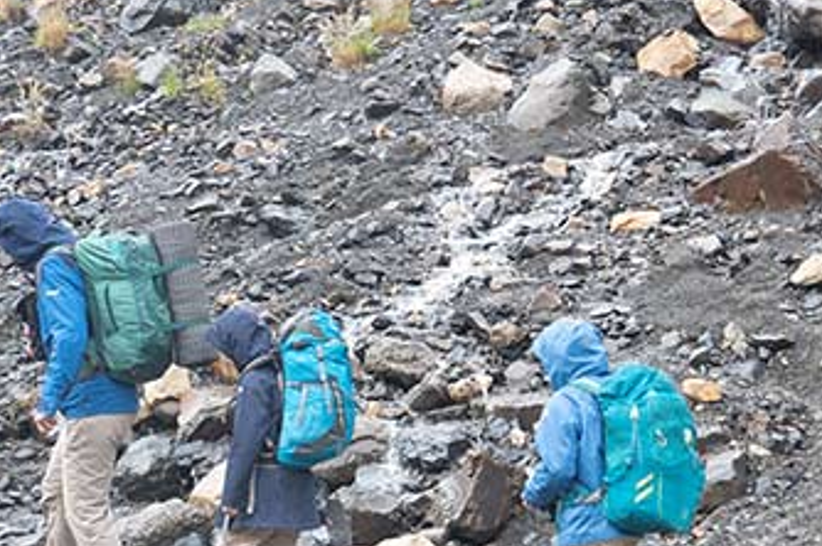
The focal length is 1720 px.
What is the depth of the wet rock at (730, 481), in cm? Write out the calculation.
Opposite edges: (723, 449), (723, 506)
Real size ≈ 27.0 cm
Size in the image = 506 − 449 = 57 px
Distance from the camera = focal length × real size / size in the image = 1720 × 27.0 / 57 = 814.7 cm
